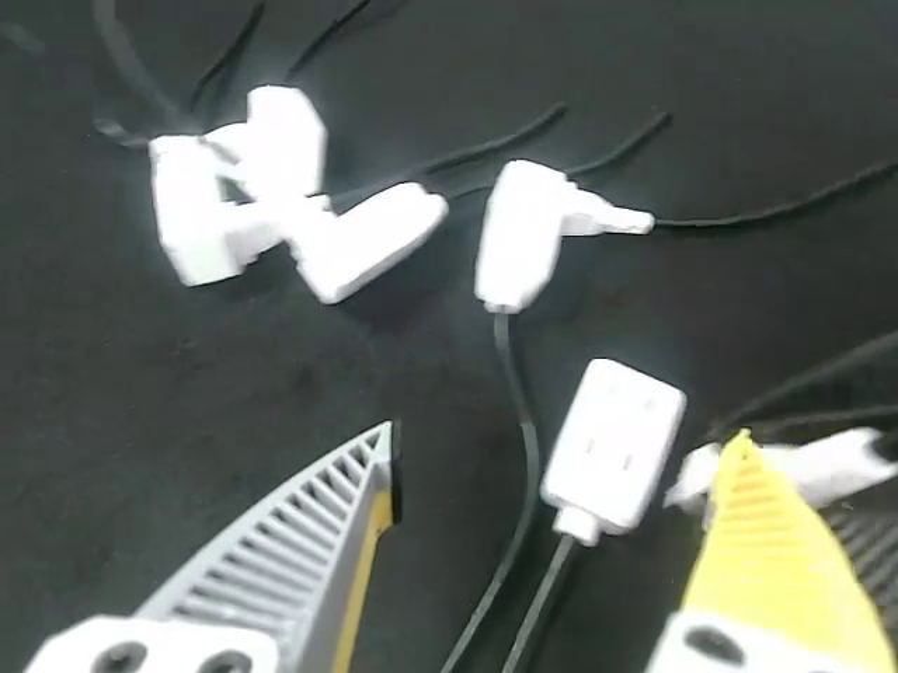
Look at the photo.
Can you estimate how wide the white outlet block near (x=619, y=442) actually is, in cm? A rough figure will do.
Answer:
3
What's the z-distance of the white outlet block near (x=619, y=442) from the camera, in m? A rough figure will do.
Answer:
0.20
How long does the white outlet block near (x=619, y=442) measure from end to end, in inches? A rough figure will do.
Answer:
2
